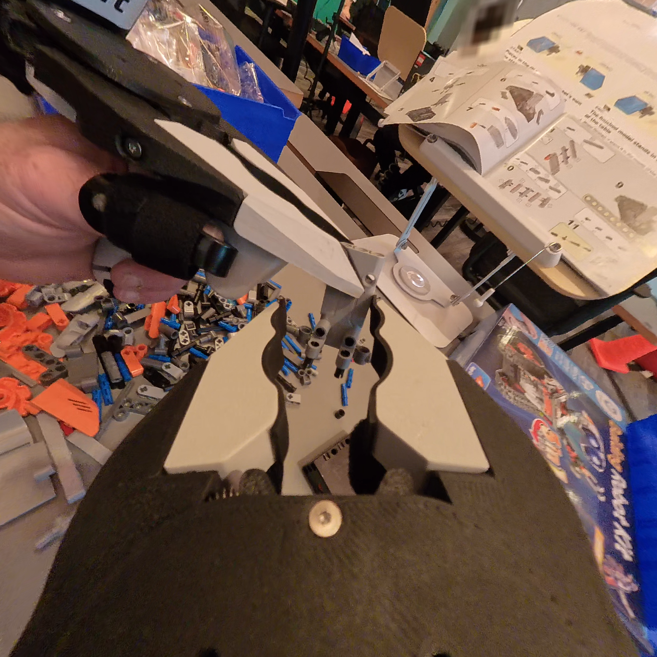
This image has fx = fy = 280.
How far off is the surface at (168, 305) from whoever took this picture? Use cm. Answer in JSON.
Answer: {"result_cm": 25.2}
Taking depth into account, what's the distance between the surface at (568, 210) and the surface at (235, 302)? Use cm. Answer in JSON.
Answer: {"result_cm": 37.5}
Estimate depth: the surface at (579, 359). Use cm. Answer in JSON.
Answer: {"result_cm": 237.7}
For the surface at (235, 302) and the surface at (345, 446), whose distance to the camera is larger? Answer in JSON.
Answer: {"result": "surface at (235, 302)"}
How far into the scene is the surface at (67, 452), counting from the camera? Use cm. Answer in JSON.
Answer: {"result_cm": 16.9}
What's the z-distance of the surface at (147, 21) from the camera? Use cm. Answer in JSON.
Answer: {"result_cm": 33.9}
Along the viewing direction, how far away is the surface at (568, 210)? Use cm. Answer in JSON.
Answer: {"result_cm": 30.1}
